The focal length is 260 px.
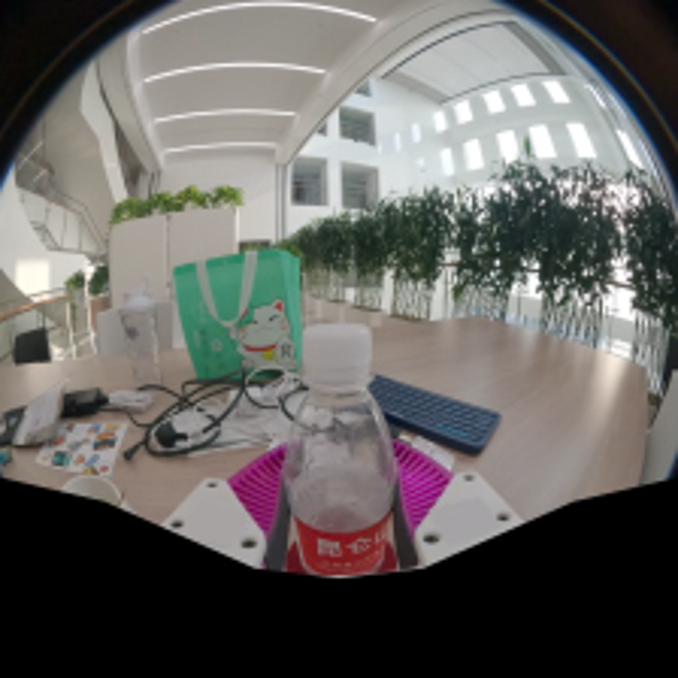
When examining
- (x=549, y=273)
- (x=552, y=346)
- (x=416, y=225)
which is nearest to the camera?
(x=552, y=346)

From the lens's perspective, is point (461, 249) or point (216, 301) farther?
point (461, 249)

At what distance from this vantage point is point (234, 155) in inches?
216.27

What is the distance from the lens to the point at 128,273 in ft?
6.731

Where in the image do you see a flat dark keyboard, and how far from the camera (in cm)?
[443, 413], 33.2 cm

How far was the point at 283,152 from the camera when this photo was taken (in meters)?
5.560

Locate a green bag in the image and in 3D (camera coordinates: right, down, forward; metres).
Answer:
(237, 310), at (-0.199, -0.053, 0.483)

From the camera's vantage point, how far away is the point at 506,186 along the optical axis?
1528mm

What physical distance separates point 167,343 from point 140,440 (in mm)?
674

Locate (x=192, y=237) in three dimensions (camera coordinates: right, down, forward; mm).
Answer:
(-1558, -1049, 2314)

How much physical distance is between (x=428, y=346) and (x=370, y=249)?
2.816 m

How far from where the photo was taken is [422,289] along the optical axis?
2.722 metres

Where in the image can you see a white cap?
(337, 355)

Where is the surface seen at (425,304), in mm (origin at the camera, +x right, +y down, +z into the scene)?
(907, -358, 2726)

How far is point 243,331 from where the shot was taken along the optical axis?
0.490 m

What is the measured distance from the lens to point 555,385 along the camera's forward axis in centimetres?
39.8

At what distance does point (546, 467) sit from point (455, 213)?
100.16 inches

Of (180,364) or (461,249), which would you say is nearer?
(180,364)

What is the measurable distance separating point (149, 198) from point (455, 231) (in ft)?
10.861

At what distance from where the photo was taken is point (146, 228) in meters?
2.044
